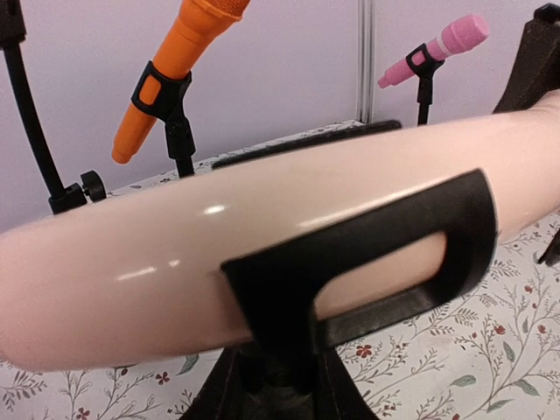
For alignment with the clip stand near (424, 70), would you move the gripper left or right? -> right
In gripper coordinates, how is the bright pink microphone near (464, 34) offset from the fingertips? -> 9.3 in to the right, 6.3 in up, 11.4 in forward
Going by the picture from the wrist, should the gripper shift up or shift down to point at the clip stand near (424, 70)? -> up
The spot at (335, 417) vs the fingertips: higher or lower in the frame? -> lower
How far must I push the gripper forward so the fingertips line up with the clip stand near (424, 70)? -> 14.3 in
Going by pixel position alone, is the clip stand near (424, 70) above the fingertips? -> yes
